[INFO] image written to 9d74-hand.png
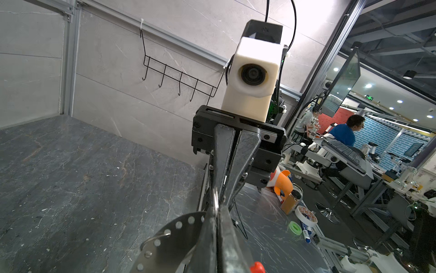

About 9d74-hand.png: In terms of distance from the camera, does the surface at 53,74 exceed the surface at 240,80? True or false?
true
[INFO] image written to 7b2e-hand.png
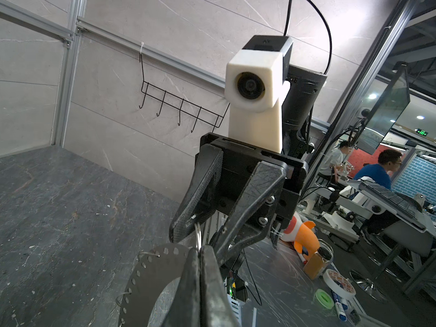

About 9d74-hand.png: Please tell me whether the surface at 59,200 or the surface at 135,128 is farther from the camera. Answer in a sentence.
Ranking the surface at 59,200 and the surface at 135,128 by depth, the farther comes out as the surface at 135,128.
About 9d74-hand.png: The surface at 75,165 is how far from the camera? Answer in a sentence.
The surface at 75,165 lies at roughly 50.1 cm from the camera.
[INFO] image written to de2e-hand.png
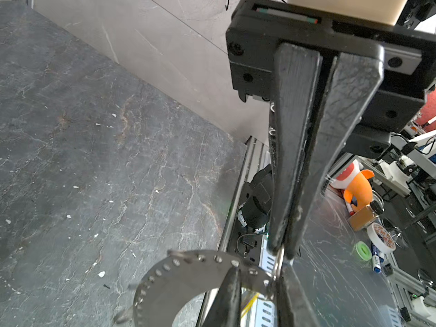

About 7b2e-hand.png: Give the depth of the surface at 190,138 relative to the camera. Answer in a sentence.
The camera is separated from the surface at 190,138 by 74.1 cm.
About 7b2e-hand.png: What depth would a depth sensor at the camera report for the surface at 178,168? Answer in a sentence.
From the lens, the surface at 178,168 is about 78.1 cm away.
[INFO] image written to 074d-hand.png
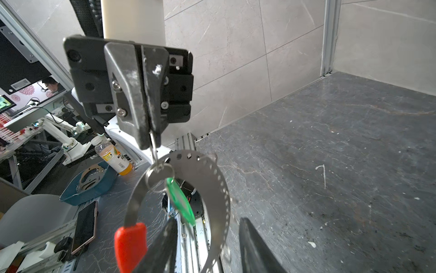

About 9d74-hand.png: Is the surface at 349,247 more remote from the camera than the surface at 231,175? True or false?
true
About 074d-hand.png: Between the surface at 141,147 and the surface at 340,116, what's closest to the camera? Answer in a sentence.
Comparing how far the surface at 141,147 and the surface at 340,116 are from the camera, the nearer is the surface at 141,147.
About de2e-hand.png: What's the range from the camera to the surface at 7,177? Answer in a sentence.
Seen from the camera, the surface at 7,177 lies at a depth of 40.0 cm.
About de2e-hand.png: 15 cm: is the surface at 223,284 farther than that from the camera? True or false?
false
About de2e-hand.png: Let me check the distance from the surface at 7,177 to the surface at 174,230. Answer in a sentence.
Taking depth into account, the surface at 7,177 and the surface at 174,230 are 24.8 cm apart.
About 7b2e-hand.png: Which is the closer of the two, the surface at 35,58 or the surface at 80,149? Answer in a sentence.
Depth-wise, of the surface at 35,58 and the surface at 80,149, the nearer is the surface at 35,58.
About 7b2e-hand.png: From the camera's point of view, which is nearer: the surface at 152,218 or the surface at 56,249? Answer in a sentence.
Between the surface at 56,249 and the surface at 152,218, the nearer to the camera turns out to be the surface at 56,249.
